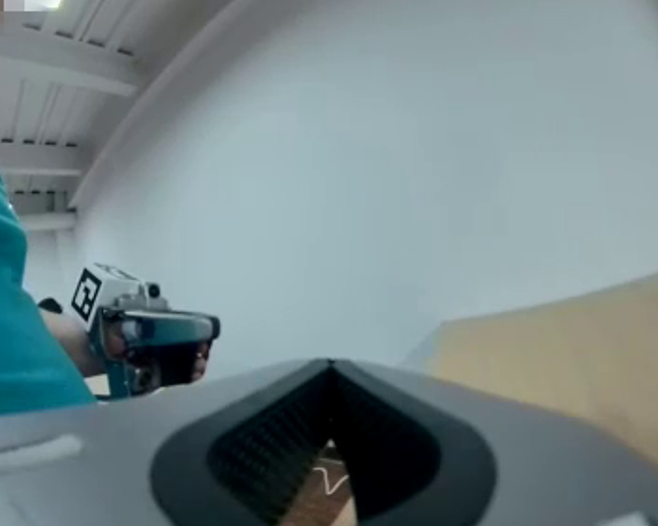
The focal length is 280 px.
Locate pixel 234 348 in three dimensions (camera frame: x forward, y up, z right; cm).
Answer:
(166.9, -52.8, -57.4)

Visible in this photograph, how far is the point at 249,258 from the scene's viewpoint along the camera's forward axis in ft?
4.809

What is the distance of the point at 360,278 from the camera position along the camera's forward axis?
1.161 m

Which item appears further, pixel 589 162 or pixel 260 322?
pixel 260 322

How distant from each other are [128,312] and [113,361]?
0.226 ft

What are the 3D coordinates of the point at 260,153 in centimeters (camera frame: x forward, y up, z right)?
(131.3, 54.0, -34.1)

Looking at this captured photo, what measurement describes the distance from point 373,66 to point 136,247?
230.9 cm

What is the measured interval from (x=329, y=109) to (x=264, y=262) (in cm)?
79.1

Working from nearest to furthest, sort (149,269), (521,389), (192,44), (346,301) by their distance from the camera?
(521,389) → (346,301) → (192,44) → (149,269)

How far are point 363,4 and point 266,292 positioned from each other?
4.682 feet

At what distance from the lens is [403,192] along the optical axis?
1.007m

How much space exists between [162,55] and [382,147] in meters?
1.846

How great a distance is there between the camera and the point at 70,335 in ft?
0.899

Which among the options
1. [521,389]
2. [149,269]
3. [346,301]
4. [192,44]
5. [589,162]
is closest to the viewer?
[521,389]

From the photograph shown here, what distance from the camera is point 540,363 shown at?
535mm

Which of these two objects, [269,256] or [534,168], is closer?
[534,168]

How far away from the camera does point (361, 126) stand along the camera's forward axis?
40.86 inches

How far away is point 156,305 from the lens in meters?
0.317

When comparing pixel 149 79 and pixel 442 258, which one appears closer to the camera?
pixel 442 258

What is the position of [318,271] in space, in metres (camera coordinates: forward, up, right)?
(1.256, -0.038, -0.046)

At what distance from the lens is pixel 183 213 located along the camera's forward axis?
1.724m

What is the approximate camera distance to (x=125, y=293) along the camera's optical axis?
0.940 feet

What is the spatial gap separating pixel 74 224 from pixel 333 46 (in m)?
4.573
